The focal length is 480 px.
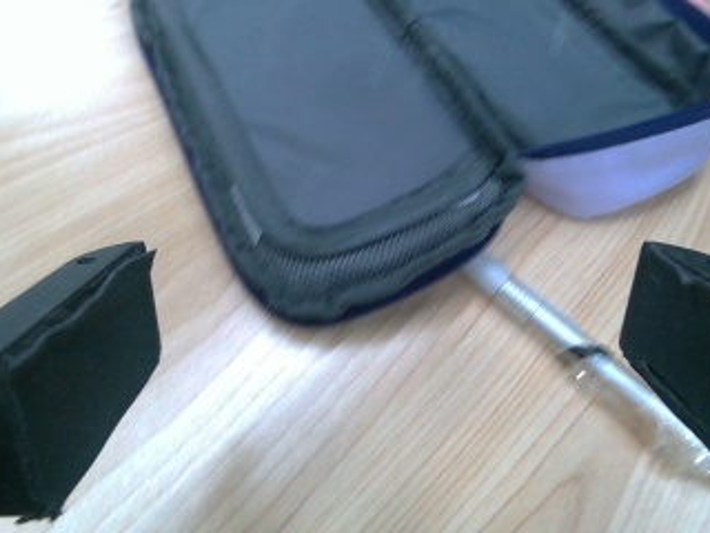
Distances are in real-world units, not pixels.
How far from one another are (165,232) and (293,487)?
100 mm

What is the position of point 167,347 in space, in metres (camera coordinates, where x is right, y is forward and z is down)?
(-0.061, 0.157, 0.026)

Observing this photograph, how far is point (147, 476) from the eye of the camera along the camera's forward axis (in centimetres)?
13.8

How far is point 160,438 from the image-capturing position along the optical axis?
0.143m

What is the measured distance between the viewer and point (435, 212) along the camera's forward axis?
163 millimetres

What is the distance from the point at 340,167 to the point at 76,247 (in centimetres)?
9.8

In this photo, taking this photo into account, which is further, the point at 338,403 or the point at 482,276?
the point at 482,276

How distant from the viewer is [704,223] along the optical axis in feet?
0.686

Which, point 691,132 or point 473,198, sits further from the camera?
point 691,132

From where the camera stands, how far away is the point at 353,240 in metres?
0.161

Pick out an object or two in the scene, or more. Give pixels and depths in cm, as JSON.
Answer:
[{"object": "pen", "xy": [564, 347], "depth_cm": 16.5}]

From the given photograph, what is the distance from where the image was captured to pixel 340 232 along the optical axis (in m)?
0.163

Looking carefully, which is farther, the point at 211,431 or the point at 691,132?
the point at 691,132

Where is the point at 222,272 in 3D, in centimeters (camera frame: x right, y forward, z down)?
(-4.7, 17.2, 0.2)

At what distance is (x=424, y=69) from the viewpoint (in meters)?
0.190

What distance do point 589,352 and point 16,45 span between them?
0.275 metres

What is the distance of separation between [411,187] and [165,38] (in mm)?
131

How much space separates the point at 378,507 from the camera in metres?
0.140
